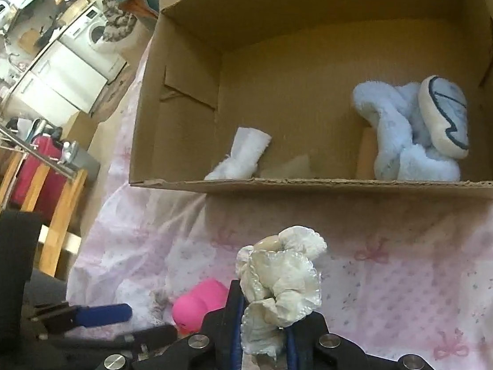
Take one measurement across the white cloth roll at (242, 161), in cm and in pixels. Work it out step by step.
Physical size ~ 3.1 cm
Edges: (229, 152), (255, 170)
Size in the image = sqrt((255 - 229)**2 + (170 - 152)**2) = 32 px
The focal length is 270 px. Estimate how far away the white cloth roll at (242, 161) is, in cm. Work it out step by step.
Depth = focal length * physical size / size in the image = 270 * 3.1 / 32 = 26.2 cm
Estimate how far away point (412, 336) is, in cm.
14.8
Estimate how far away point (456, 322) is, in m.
0.137
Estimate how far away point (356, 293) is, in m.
0.177
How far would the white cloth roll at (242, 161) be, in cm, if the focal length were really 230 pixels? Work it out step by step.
Depth = focal length * physical size / size in the image = 230 * 3.1 / 32 = 22.3 cm
